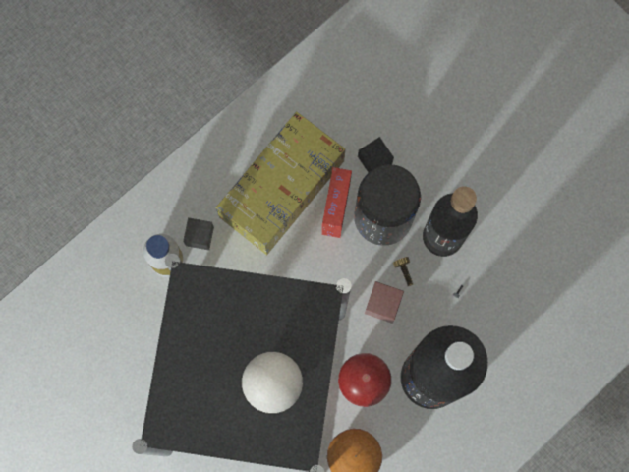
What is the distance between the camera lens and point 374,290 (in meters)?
1.548

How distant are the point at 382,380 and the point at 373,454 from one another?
0.100 m

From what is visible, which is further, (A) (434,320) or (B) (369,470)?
(A) (434,320)

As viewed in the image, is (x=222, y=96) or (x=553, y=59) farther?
(x=222, y=96)

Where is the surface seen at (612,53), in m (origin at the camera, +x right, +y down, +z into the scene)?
(0.447, -0.273, 1.666)

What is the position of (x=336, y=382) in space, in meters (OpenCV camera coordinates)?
(0.031, 0.205, 1.564)

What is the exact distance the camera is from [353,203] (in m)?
1.618

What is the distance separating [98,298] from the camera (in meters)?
1.588

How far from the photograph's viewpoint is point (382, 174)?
1.473m

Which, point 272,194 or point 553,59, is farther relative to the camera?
point 553,59

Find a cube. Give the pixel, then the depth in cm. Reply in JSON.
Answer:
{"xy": [374, 154], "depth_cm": 159.4}

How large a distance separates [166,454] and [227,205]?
1.150ft

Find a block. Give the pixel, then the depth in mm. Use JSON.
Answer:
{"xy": [199, 233], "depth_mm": 1572}

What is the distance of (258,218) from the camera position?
1544 millimetres

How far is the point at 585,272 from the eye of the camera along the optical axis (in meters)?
1.597

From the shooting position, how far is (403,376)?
59.54 inches

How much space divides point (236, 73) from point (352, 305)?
1.070 metres

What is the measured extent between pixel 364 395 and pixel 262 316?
23.9 centimetres

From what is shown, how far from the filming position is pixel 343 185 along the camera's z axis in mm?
1547
